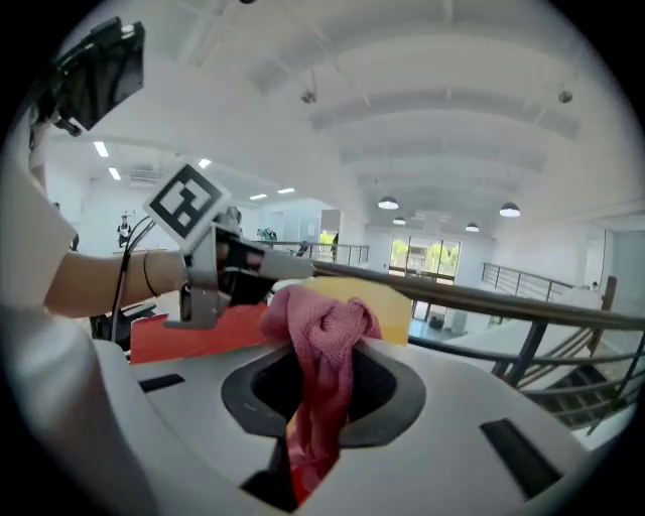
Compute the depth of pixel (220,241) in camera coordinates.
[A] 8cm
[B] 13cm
B
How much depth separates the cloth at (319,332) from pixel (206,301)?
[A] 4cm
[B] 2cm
A
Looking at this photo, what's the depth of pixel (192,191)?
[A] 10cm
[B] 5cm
A
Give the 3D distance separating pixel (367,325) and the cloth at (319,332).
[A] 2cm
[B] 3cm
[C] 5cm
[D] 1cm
B
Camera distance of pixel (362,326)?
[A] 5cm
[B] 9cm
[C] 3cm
B
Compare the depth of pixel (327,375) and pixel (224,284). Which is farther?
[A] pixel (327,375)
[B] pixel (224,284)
B
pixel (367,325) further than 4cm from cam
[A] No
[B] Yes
B
